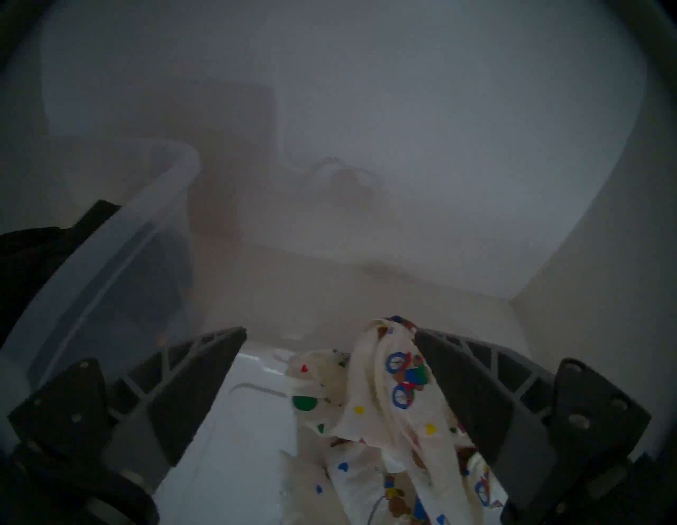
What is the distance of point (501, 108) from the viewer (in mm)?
269

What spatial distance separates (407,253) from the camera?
0.44m

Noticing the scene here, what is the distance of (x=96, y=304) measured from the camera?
5.47 inches

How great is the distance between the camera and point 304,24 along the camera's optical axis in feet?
0.80

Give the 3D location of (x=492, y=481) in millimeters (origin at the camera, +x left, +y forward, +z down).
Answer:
(-150, 195, 212)

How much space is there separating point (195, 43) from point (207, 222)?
28.5cm

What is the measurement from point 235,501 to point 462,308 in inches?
16.95

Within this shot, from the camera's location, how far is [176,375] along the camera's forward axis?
0.215ft

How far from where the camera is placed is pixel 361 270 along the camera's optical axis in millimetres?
473

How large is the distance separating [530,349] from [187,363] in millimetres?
516

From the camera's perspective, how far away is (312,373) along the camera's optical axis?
29.0 cm

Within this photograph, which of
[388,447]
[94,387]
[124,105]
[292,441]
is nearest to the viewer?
[94,387]

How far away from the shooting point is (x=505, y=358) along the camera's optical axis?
0.07 m

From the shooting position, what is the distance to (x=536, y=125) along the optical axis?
270mm

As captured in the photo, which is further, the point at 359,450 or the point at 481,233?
the point at 481,233

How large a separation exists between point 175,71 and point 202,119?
73 millimetres

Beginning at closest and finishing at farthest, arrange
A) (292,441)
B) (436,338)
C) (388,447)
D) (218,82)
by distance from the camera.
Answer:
(436,338)
(388,447)
(292,441)
(218,82)

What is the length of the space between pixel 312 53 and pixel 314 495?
43.3 cm

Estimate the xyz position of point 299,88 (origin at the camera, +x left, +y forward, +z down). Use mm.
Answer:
(42, 292, -205)

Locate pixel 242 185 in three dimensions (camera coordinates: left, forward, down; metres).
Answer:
(0.145, 0.397, -0.116)

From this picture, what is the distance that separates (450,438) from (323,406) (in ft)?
0.42

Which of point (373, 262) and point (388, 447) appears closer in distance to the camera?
point (388, 447)

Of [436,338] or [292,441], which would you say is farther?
[292,441]
